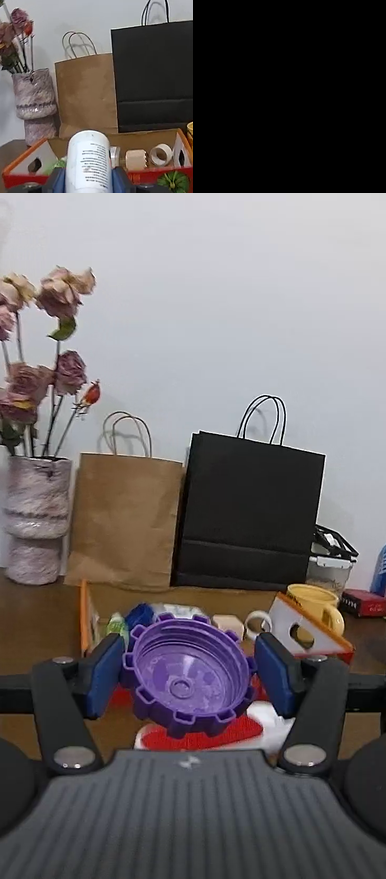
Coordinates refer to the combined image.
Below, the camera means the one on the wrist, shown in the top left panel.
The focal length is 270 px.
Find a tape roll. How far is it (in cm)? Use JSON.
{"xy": [161, 154], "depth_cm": 58.0}
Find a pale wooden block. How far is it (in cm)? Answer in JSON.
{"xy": [135, 158], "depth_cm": 57.2}
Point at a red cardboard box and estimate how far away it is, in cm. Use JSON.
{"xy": [157, 173], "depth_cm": 39.8}
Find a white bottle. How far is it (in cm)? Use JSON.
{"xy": [88, 172], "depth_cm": 12.8}
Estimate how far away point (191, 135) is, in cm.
56.3
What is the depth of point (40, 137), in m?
0.852
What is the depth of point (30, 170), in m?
0.542
